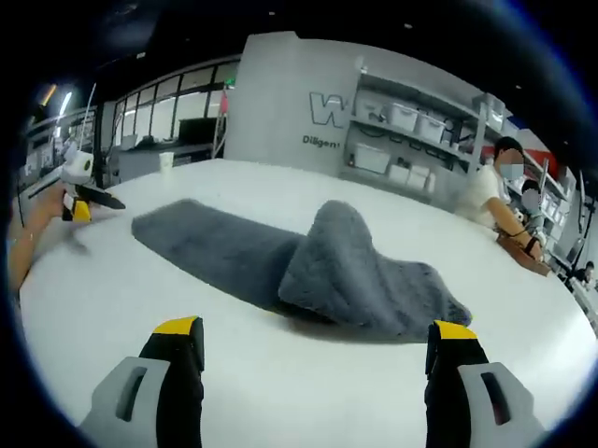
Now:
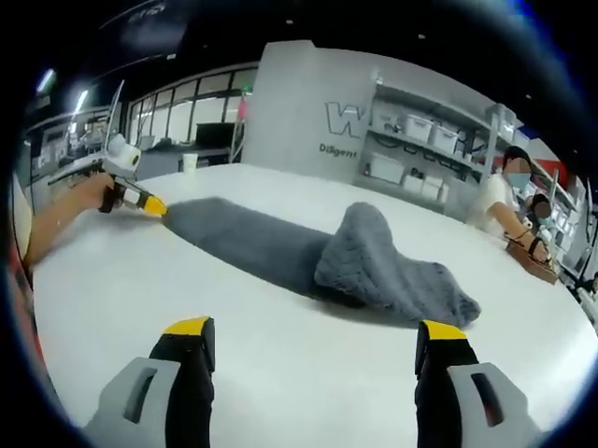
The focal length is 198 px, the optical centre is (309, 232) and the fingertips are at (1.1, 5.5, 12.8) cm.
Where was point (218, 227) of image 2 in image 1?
[186, 233]
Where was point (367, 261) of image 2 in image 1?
[339, 272]
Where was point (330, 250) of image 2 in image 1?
[297, 260]
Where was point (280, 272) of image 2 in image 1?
[246, 283]
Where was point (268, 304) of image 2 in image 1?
[232, 322]
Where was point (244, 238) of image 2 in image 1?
[210, 245]
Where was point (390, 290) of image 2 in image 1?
[367, 304]
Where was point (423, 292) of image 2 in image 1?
[407, 300]
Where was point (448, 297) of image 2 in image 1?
[435, 303]
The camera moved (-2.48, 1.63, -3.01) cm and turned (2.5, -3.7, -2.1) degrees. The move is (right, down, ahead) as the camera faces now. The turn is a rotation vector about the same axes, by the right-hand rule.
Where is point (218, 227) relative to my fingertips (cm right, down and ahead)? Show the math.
Match in image 1: (186, 233)
Lens distortion: too large to triangulate
Estimated depth ≈ 32.3 cm
Right of the camera ≈ -16.1 cm
Down from the camera ≈ -0.9 cm
Offset = (right, down, depth) - fingertips = (-16.1, -0.9, 32.3) - (1.1, 5.5, 12.8) = (-17.2, -6.4, 19.5) cm
Between the fingers? no
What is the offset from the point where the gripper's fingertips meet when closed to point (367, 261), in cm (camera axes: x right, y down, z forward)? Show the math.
Match in image 1: (339, 272)
Lens distortion: small
Corrected for the turn = (339, 272) rotated by (-2.5, 3.7, 2.1) degrees = (351, 283)
Disparity in y = 283 - 261 = 22 px
Pixels from centre = 283 - 232 = 51 px
Depth = (focal length * move down - pixels from centre * move ahead) / disparity = (198 * 1.63 - 51 * (-3.01)) / 22 = (322.74 - (-153.51)) / 22 = 476.25 / 22 = 21.6 cm
Right of the camera ≈ 6.6 cm
Down from the camera ≈ 3.3 cm
Offset = (right, down, depth) - fingertips = (6.6, 3.3, 21.6) - (1.1, 5.5, 12.8) = (5.5, -2.2, 8.8) cm
Between the fingers? no
